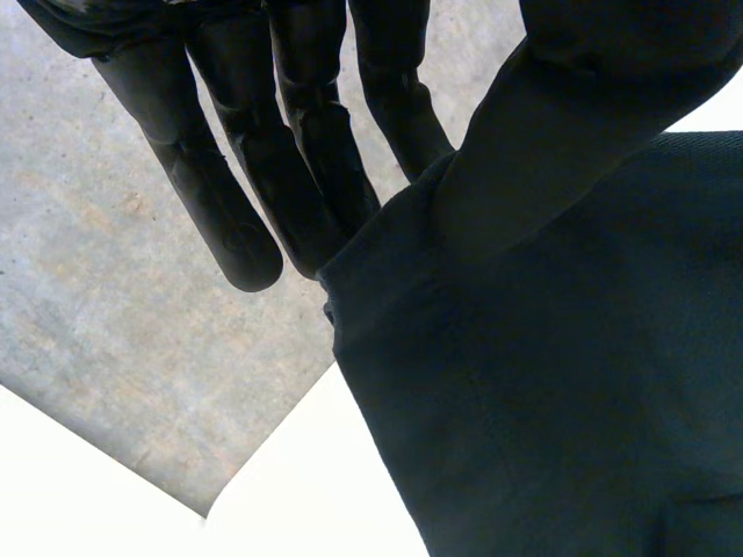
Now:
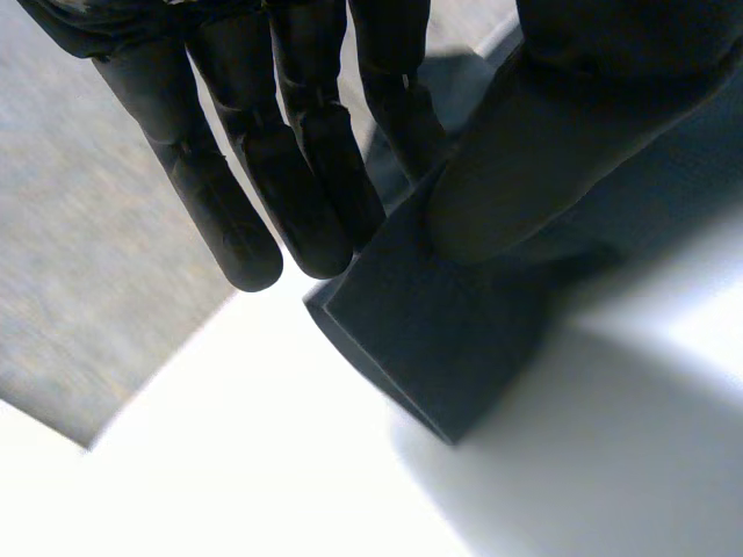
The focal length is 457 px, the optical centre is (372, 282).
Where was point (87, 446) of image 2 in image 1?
[204, 516]
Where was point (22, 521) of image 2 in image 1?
out of view
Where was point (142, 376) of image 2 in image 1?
[245, 452]
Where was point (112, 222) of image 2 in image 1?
[225, 329]
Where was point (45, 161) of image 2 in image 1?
[179, 286]
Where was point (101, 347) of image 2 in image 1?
[214, 430]
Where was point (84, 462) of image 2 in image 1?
[206, 528]
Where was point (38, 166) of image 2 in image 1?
[174, 290]
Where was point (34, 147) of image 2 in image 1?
[171, 277]
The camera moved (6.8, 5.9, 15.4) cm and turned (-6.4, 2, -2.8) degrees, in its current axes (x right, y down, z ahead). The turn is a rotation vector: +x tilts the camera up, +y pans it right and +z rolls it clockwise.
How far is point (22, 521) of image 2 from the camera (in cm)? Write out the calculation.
Match in image 1: out of view, so can't triangulate
Estimated depth ≈ 46.3 cm
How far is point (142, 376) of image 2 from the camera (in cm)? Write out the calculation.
Match in image 1: (245, 452)
Lens distortion: small
Without the rotation = (245, 452) rotated by (6.4, -2, 2.8) degrees = (225, 391)
Disparity in x = 225 - 142 = 83 px
Pixels from centre = 225 - 372 = -147 px
Depth = (focal length · move right - pixels from centre · move ahead) / disparity = (457 · 6.8 - (-147) · 15.4) / 83 = (3107.6 - (-2263.8)) / 83 = 5371.4 / 83 = 64.7 cm
